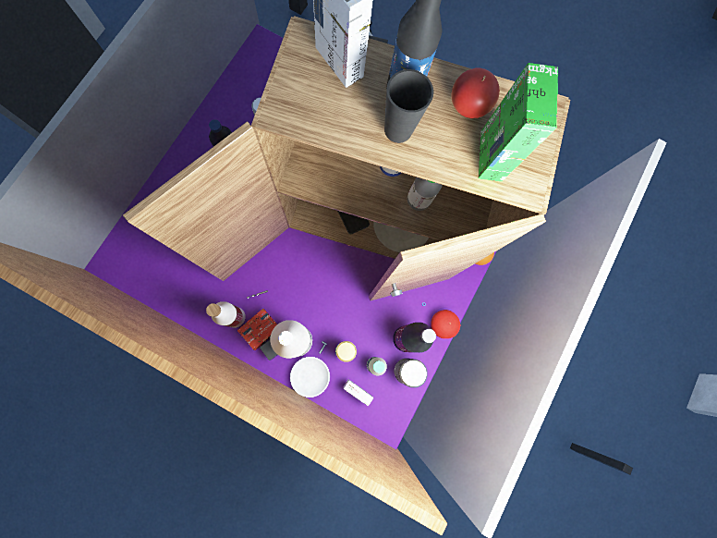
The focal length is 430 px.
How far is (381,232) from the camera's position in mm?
1274

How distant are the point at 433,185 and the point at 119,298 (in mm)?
821

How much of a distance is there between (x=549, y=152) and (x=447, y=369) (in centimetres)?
110.5

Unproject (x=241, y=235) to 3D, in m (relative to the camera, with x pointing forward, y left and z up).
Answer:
(1.048, 0.288, 0.083)

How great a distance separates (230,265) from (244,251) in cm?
5.6

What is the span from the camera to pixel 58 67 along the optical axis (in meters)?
1.575

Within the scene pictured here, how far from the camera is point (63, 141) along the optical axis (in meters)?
0.929

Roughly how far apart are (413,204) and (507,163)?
0.351 metres

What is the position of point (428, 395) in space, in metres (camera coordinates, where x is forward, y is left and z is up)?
(1.723, -0.282, -0.511)

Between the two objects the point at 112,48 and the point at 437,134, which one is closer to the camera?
the point at 437,134

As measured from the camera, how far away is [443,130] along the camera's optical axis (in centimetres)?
71.6

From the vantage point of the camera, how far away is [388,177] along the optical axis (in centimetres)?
100.8

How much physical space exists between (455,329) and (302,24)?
824mm

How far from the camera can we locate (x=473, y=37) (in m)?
2.432

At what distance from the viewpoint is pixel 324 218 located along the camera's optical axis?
1.285m

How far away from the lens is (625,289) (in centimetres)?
221.2

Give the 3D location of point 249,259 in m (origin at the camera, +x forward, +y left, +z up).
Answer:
(1.250, 0.319, 0.028)

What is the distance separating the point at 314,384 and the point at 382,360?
212 mm

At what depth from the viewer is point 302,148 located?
1.008 meters

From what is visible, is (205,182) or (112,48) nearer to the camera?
(205,182)
